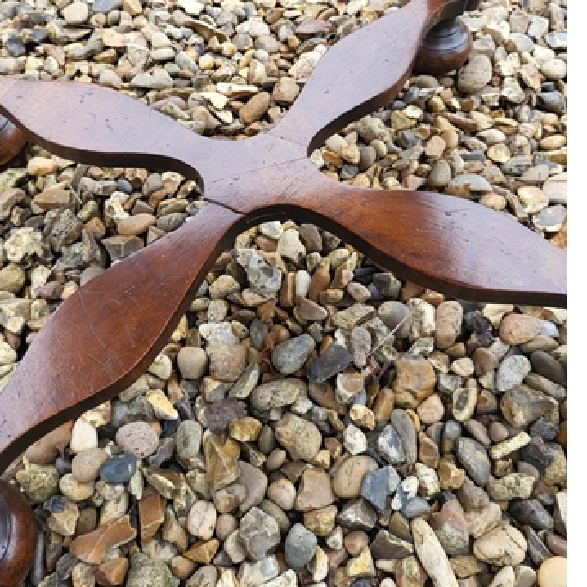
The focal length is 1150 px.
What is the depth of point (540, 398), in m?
0.79
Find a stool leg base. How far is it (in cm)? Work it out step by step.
Location: (443, 48)
Edges: (414, 72), (465, 26)
Apparent size = √((465 - 414)² + (72 - 26)²) = 69 px
Physical size ≈ 5.8 cm
Depth = focal length × physical size / apparent size = 1150 × 5.8 / 69 = 96.7 cm
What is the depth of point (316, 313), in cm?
82.7
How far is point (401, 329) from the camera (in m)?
0.82
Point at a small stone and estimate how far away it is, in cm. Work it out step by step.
Location: (525, 406)
Edges: (501, 409), (556, 401)
Apparent size = √((556 - 501)² + (409 - 401)²) = 56 px
Physical size ≈ 3.8 cm
Depth = focal length × physical size / apparent size = 1150 × 3.8 / 56 = 78.0 cm
